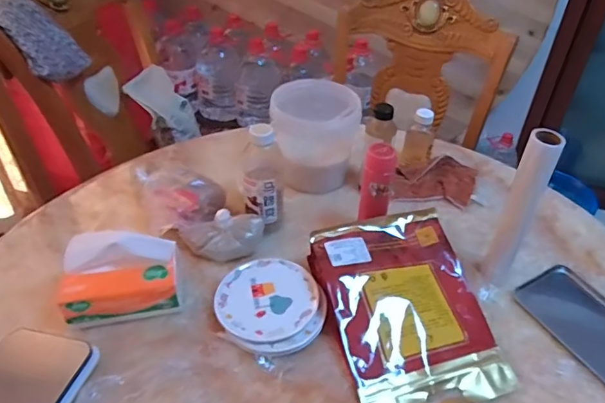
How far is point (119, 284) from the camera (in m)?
0.68
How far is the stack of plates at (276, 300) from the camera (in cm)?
77.3
